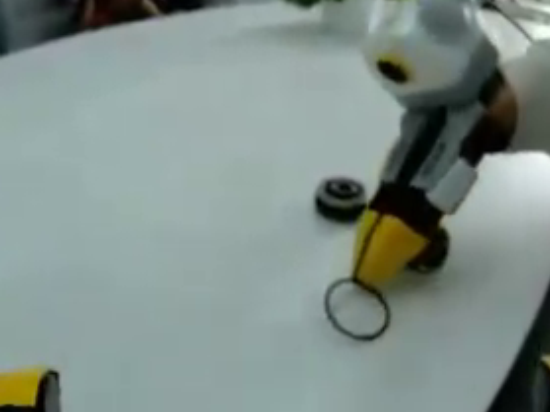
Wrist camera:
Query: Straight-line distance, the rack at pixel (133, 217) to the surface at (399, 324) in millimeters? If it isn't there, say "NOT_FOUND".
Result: NOT_FOUND
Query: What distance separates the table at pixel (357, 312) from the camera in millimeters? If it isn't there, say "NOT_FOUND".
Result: 256
